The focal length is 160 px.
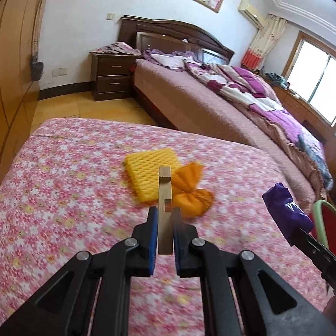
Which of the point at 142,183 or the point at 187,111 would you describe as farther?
the point at 187,111

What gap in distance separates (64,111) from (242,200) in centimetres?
160.2

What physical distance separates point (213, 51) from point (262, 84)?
1.276m

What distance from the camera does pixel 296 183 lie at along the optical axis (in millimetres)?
561

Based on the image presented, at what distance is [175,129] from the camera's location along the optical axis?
3.811 ft

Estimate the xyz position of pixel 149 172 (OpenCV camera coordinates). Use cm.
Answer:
(-2.3, 0.5, 20.4)

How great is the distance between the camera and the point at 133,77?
143.8cm

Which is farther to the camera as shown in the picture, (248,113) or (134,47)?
(134,47)

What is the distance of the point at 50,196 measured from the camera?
0.514ft

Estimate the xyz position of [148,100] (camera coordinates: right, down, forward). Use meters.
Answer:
(-0.179, -0.627, 1.387)

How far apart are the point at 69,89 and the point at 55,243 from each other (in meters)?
1.934

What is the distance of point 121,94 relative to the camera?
1.557 meters

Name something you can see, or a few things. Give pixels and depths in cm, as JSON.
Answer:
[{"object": "wooden stick", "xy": [164, 206], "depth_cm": 12.1}]

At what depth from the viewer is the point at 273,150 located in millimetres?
680

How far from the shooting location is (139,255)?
0.236 ft

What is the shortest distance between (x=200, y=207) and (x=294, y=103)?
3.170 meters

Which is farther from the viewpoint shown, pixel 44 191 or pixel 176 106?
pixel 176 106

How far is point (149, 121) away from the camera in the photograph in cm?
139.6
